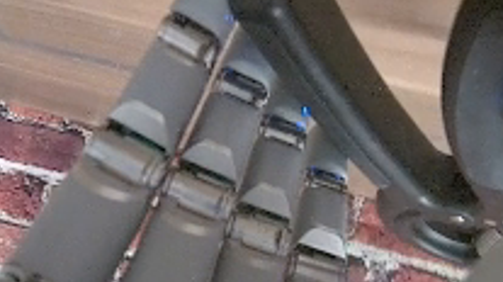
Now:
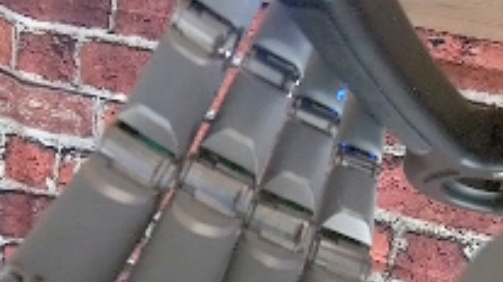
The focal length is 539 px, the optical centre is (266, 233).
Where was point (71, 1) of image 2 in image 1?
[46, 146]
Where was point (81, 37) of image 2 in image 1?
[51, 180]
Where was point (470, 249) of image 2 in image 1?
out of view
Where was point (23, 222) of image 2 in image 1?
out of view
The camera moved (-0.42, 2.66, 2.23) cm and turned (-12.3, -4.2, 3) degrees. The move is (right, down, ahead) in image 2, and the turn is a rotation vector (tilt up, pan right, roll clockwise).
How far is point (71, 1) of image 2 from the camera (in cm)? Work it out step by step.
Same point in image 1: (46, 146)
Lens distortion: small, but non-square pixels can throw off triangulation
Estimated depth: about 72.2 cm
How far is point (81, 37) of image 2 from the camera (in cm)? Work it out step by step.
Same point in image 1: (51, 180)
Lens distortion: small, but non-square pixels can throw off triangulation
Estimated depth: about 72.8 cm
